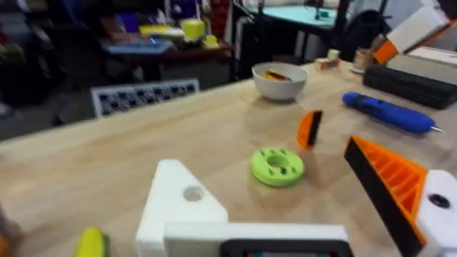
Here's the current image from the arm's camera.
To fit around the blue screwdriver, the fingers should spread 4.7 centimeters.
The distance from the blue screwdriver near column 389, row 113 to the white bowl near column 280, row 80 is 27.0 centimeters.
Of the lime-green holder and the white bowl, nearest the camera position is the lime-green holder.
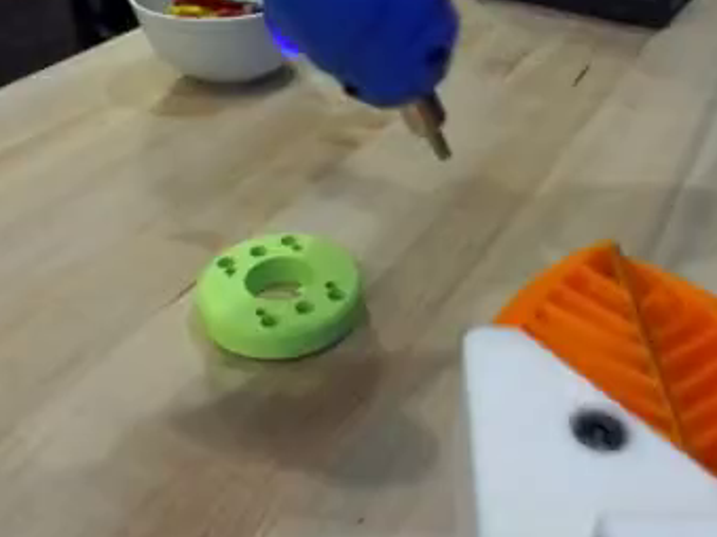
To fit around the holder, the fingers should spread 8.7 centimeters.
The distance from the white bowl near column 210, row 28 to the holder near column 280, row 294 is 26.0 centimeters.
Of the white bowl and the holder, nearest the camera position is the holder.
